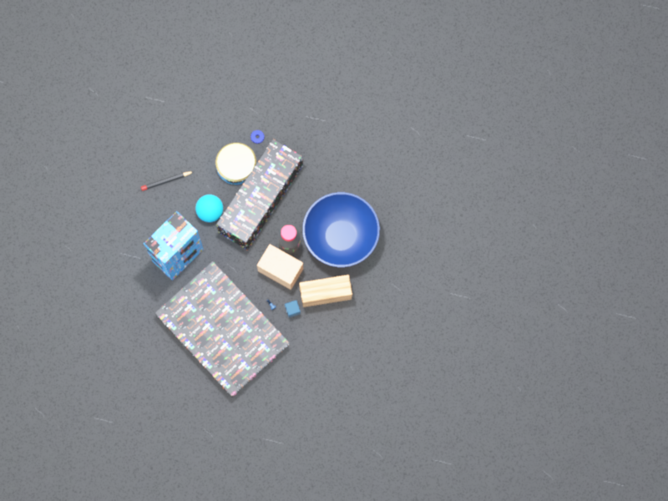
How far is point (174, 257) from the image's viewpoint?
290.1 cm

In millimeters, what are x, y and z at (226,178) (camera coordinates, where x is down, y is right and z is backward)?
(-151, -225, -3044)

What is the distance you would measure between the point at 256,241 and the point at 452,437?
0.58 metres

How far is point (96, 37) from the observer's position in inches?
123.89

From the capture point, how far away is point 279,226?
10.021ft

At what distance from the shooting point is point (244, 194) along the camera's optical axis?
3.00 meters

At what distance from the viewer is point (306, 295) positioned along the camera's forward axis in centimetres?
297.0

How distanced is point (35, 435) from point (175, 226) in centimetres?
51.7

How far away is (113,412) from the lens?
2.96 metres

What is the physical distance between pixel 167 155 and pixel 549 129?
819 mm

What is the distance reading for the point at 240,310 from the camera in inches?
117.54

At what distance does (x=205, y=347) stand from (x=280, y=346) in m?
0.15

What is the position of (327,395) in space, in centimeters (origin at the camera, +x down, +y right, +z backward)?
(29.7, -1.3, -297.4)

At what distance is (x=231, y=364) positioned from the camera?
9.710 feet
